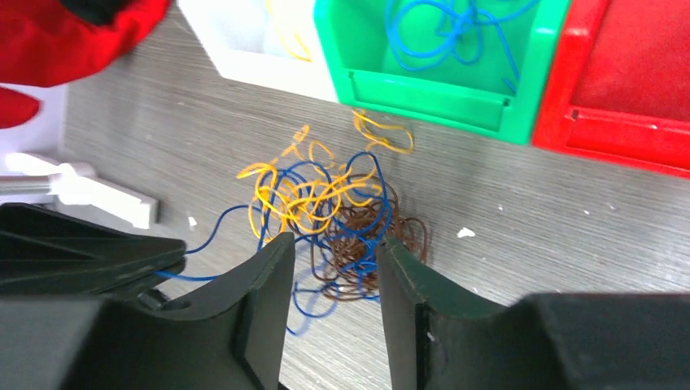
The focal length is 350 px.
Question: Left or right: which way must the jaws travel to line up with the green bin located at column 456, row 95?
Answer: right

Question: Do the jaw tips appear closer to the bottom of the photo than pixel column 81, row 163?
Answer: yes

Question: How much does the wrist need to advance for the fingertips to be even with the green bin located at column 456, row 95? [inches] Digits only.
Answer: 3.2

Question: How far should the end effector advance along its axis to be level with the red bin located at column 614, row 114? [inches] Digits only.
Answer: 1.7

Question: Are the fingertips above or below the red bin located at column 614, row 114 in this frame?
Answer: below

